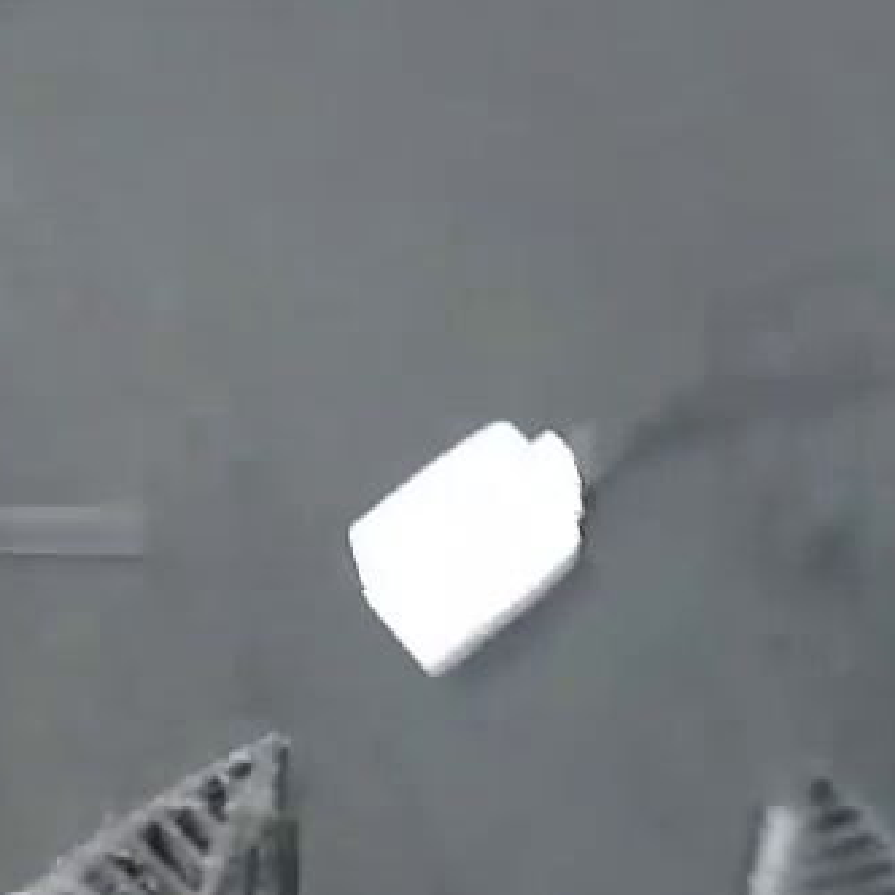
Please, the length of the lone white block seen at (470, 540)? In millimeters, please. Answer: 61 millimeters
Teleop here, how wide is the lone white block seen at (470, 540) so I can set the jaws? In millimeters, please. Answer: 42 millimeters
